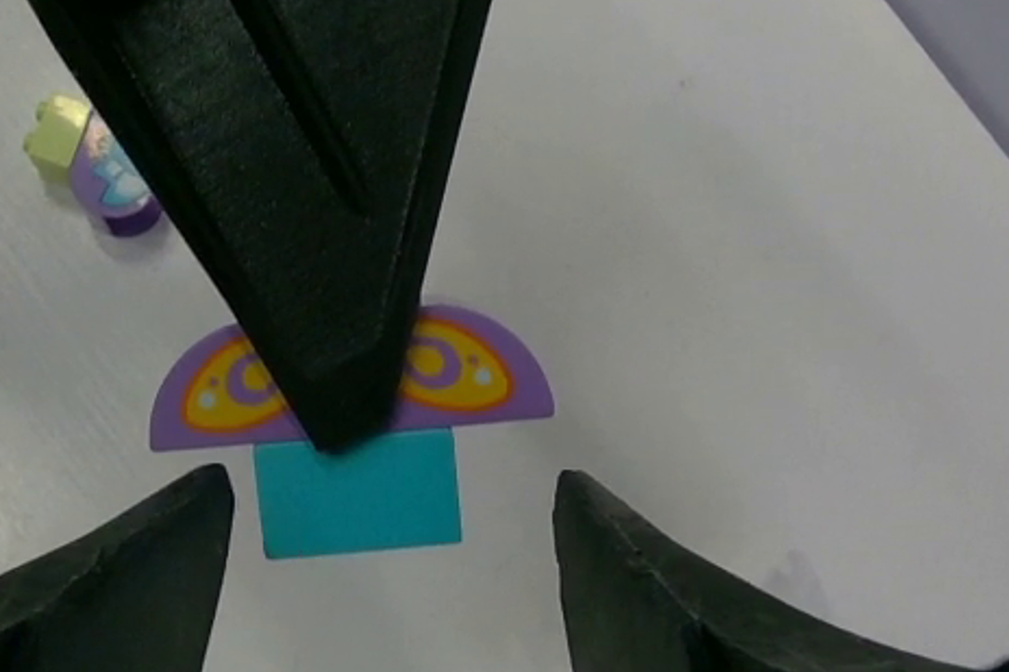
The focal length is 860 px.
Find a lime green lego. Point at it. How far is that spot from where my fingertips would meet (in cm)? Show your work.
Where the fingertips would meet: at (389, 486), depth ≈ 14.9 cm
Lime green lego: at (61, 118), depth ≈ 37.7 cm
Forward = object depth − fingertip depth = 37.7 − 14.9 = 22.8 cm
Right of the fingertips ≈ -15.4 cm
Down from the fingertips ≈ -13.5 cm
Total distance = √(forward² + right² + down²) = √(22.8² + (-15.4)² + (-13.5)²) = 30.6 cm
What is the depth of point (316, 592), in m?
0.398
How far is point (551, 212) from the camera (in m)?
0.446
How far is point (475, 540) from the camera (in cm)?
41.5
